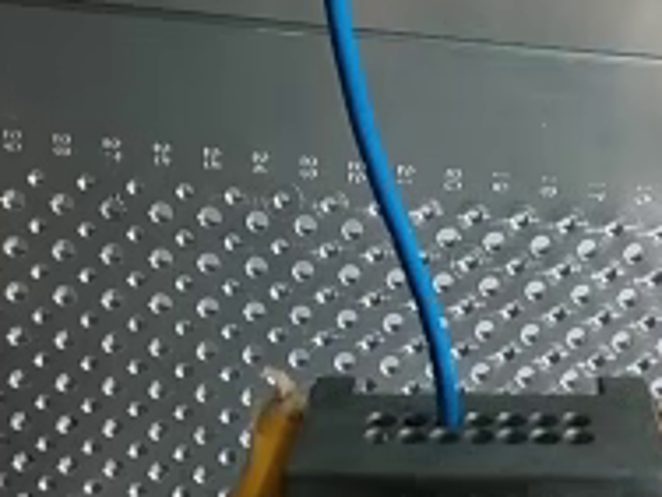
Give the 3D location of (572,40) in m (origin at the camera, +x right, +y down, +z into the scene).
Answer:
(0.095, -0.083, 0.417)

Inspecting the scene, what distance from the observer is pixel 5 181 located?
45.9 cm

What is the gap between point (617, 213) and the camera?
43.3 cm

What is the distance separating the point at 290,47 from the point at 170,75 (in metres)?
0.050

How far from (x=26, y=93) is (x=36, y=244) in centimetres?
6.3

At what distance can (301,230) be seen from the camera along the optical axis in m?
0.451

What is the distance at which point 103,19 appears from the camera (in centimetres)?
43.7

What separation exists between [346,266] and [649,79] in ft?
0.483

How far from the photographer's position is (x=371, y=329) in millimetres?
459

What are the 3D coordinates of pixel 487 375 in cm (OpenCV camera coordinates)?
(6.9, 5.6, 45.9)

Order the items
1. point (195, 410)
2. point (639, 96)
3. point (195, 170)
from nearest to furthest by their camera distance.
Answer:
point (639, 96) < point (195, 170) < point (195, 410)

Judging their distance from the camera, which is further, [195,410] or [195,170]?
[195,410]

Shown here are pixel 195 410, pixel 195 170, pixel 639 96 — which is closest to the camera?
pixel 639 96

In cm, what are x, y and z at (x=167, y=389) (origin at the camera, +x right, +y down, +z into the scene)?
(-7.2, 6.2, 47.8)

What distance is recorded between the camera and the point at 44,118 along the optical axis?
0.450 m

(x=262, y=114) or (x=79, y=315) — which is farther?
(x=79, y=315)

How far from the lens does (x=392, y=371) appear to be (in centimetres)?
46.3

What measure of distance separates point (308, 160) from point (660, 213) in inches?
5.83

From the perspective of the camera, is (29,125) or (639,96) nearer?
(639,96)

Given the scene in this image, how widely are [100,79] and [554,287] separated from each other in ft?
0.669

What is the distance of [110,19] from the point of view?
436 millimetres

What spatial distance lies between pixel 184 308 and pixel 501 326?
0.448 feet

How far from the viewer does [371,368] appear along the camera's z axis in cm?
46.3
